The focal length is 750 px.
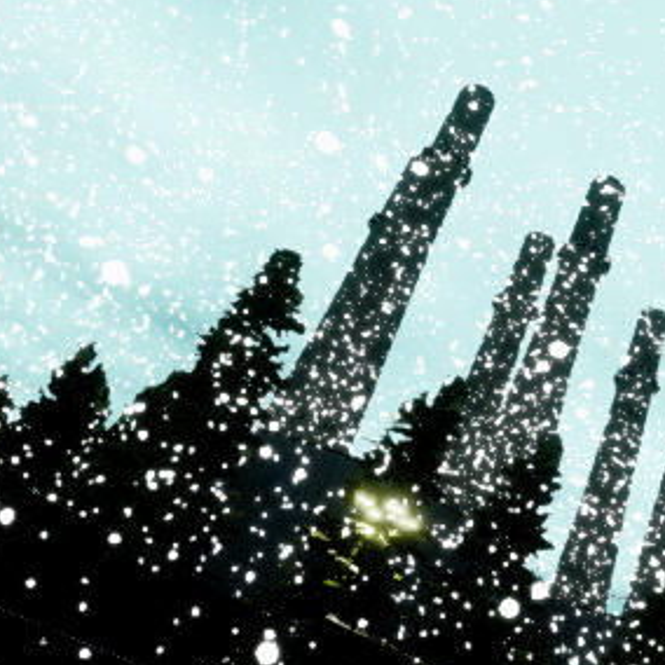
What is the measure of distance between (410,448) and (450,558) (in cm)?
891

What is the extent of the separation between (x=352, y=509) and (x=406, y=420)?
6.39 meters

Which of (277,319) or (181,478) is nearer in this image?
(181,478)

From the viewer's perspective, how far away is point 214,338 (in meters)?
33.8

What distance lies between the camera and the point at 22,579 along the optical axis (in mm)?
17167

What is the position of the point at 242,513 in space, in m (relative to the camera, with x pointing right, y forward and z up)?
(-3.64, 32.51, -7.99)

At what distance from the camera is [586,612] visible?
41260 millimetres

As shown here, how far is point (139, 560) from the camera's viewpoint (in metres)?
16.9

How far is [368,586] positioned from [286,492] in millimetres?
9389

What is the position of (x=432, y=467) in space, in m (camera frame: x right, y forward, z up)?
(4.05, 28.82, -5.44)

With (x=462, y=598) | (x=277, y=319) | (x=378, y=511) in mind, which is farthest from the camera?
(x=277, y=319)

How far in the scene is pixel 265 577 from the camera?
32.9 metres

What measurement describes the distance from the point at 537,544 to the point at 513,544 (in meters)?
1.16

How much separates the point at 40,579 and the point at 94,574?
3.79 ft

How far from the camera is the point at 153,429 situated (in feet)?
110

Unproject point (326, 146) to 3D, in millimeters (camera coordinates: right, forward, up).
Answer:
(-2, 4557, 1083)

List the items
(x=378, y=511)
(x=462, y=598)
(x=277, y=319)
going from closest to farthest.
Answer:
(x=378, y=511) < (x=462, y=598) < (x=277, y=319)

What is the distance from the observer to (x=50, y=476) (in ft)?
128

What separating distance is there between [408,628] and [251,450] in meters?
11.2

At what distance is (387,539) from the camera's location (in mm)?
28797

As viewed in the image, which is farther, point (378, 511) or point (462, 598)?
point (462, 598)

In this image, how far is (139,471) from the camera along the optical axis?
30.2 m
